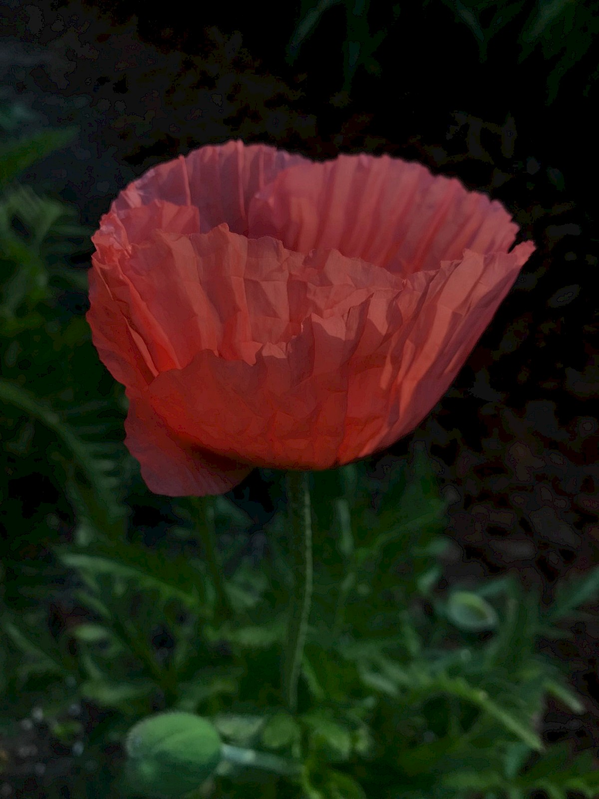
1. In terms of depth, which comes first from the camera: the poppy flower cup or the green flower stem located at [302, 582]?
Pretty sure it's the poppy flower cup.
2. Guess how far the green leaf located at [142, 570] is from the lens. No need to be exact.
Its depth is about 43 centimetres.
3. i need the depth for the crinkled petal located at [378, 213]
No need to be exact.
31 centimetres from the camera.
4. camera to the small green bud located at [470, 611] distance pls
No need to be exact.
Somewhere near 54 centimetres.
